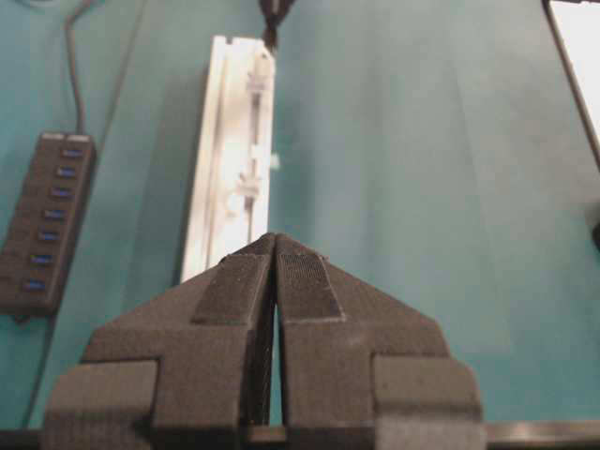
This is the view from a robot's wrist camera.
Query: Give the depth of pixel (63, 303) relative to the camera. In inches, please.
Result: 17
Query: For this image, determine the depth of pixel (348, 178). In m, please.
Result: 0.54
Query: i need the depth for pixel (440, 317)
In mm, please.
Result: 466
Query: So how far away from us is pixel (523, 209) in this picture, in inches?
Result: 21
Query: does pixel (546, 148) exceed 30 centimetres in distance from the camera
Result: yes
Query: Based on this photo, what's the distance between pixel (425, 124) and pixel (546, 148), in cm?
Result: 12
